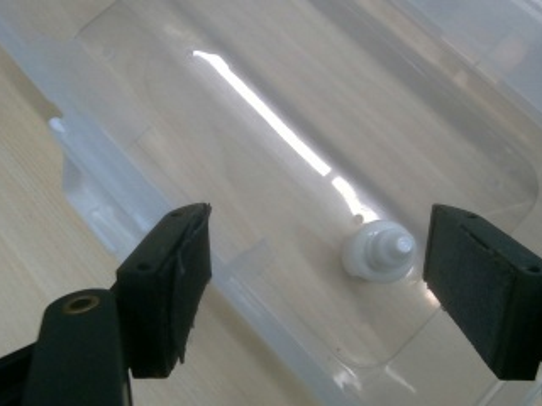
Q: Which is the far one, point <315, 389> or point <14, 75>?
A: Between point <315, 389> and point <14, 75>, the greater distance from the camera belongs to point <14, 75>.
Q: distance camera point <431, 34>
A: The camera is separated from point <431, 34> by 9.9 inches.
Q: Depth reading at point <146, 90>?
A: The estimated depth of point <146, 90> from the camera is 10.1 inches.
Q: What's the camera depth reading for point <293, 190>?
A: As far as I can tell, point <293, 190> is 9.3 inches from the camera.
